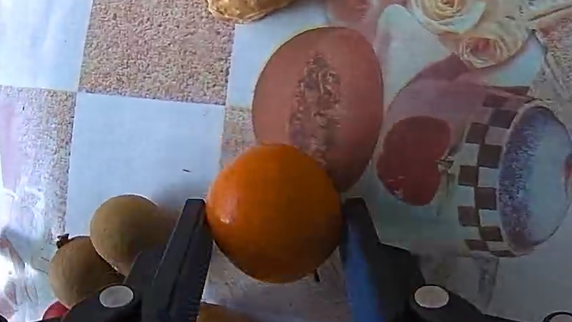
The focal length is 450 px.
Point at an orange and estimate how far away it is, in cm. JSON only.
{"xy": [272, 208], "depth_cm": 10.0}
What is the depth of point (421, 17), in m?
0.133
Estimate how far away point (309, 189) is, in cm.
10.4
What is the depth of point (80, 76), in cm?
16.4
